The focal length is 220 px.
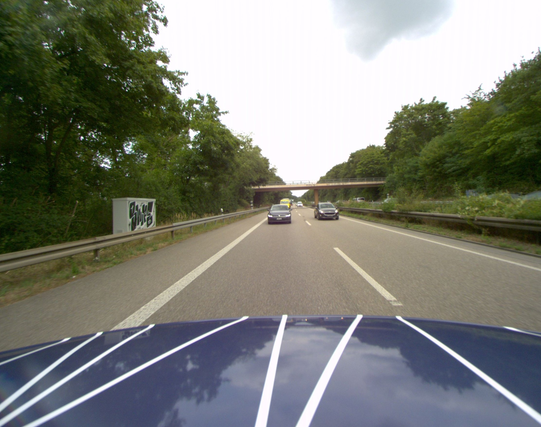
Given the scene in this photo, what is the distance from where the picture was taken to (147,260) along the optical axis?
290 inches

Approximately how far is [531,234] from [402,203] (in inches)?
300

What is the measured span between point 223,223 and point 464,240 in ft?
49.7

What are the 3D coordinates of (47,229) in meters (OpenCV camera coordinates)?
(-7.29, 0.50, 7.84)

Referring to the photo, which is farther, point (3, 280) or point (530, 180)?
point (530, 180)

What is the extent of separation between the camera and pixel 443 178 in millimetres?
32496

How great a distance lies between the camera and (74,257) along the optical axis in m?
5.66

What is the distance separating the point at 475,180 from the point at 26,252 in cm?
3670

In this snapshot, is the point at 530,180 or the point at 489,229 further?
the point at 530,180

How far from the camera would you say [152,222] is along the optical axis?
11673mm

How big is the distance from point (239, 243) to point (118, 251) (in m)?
4.15

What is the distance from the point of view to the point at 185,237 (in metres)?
11.8

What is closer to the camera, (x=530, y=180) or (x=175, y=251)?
(x=175, y=251)

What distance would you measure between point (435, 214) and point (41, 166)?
16.9 m

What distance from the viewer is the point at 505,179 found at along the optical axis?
76.3ft

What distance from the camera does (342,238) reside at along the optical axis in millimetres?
9579

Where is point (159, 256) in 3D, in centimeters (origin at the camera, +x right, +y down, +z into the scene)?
(-371, 143, 785)

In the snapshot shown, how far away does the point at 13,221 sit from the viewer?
6965 mm

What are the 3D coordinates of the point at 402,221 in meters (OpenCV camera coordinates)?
(8.48, 0.50, 13.58)

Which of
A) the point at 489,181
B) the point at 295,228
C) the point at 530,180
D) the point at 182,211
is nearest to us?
the point at 295,228

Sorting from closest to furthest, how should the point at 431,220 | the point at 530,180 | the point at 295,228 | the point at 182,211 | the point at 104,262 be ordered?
the point at 104,262 < the point at 431,220 < the point at 295,228 < the point at 182,211 < the point at 530,180

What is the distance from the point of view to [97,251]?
20.7 ft

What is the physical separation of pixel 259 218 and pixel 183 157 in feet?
31.5
